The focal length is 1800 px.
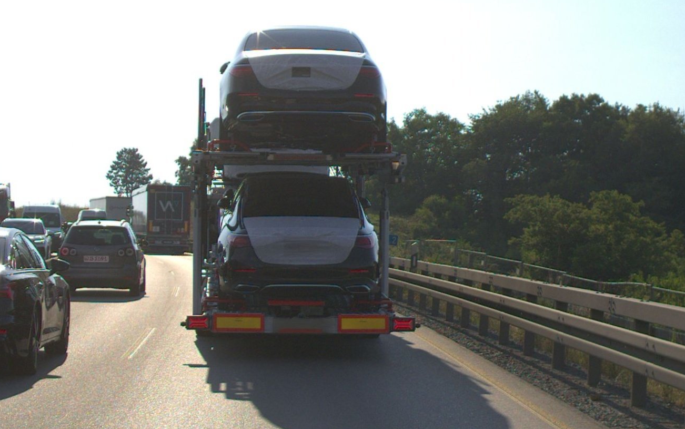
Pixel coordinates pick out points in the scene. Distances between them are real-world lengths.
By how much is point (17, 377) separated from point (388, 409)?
4140 millimetres

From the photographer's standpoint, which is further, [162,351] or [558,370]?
[162,351]

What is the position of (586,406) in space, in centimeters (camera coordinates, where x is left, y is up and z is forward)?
(-209, -163, 1544)

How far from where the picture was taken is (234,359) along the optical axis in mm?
19977

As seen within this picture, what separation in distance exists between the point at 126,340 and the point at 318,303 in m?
3.08

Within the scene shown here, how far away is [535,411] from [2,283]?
192 inches

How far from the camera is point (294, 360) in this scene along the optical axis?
20.2m

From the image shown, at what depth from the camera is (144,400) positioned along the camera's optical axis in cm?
1529

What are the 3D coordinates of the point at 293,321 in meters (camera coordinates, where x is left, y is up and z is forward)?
(0.58, -1.24, 21.05)

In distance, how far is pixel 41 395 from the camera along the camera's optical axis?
15.6 meters

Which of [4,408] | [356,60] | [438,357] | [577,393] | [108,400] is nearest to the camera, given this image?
[4,408]

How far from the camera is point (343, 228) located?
19.4 m

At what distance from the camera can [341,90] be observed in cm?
1933

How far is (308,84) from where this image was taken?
758 inches

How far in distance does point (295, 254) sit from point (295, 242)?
0.42ft

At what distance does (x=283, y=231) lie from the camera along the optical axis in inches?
759

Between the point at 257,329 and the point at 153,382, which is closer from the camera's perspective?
the point at 153,382

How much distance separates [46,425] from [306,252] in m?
6.34

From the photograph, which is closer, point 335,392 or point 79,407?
point 79,407

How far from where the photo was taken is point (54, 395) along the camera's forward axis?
15.7 metres

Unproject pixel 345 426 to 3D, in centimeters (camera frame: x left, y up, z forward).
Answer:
(-2, -159, 1362)

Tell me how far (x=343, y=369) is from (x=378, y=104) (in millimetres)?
2827

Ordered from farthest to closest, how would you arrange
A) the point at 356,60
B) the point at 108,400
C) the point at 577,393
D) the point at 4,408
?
the point at 356,60
the point at 577,393
the point at 108,400
the point at 4,408
